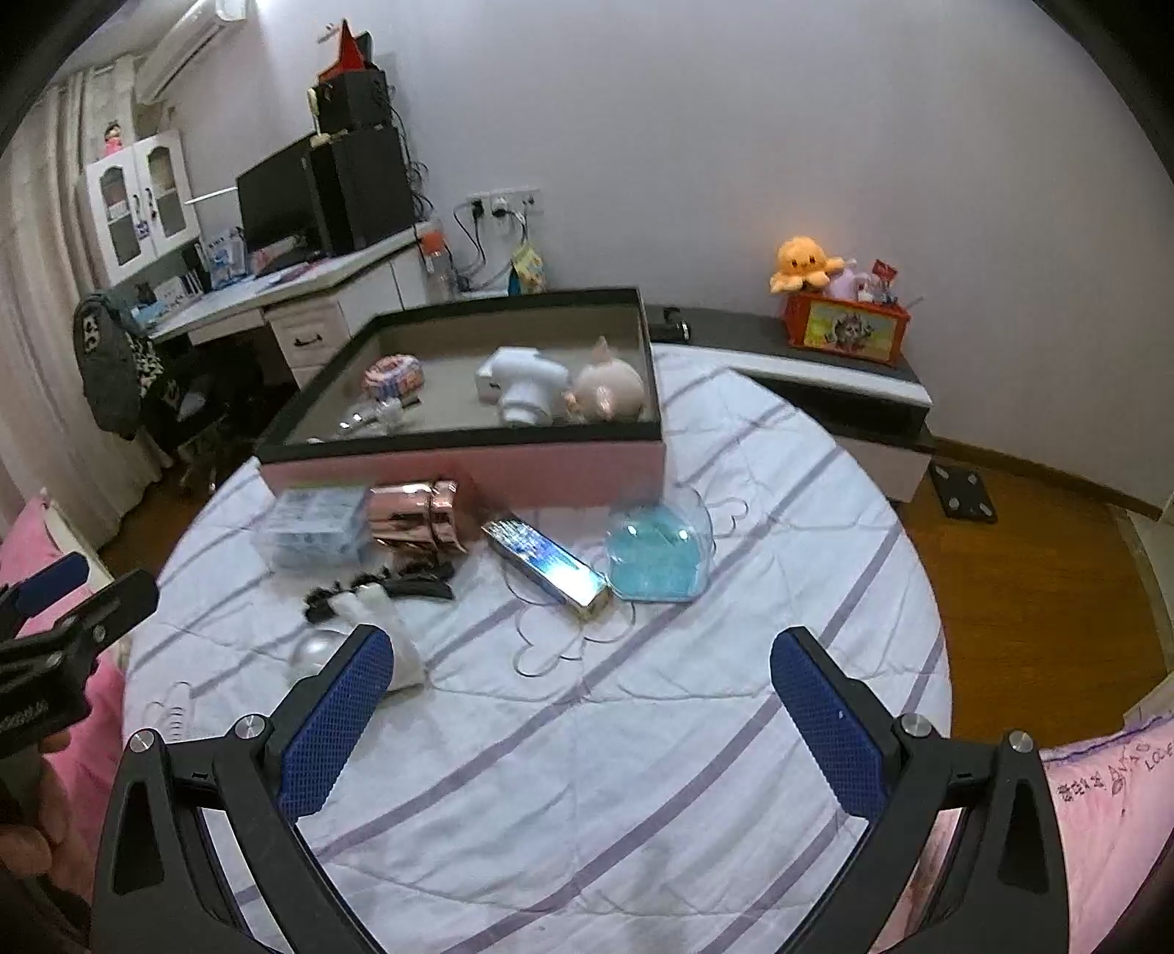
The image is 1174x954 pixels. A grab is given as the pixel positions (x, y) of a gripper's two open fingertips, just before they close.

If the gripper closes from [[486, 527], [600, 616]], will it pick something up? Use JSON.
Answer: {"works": false, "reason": "blocked"}

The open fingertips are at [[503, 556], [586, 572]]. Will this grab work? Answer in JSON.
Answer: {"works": false, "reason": "too_narrow"}

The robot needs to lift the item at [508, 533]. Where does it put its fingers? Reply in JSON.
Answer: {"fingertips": [[513, 588], [571, 539]]}

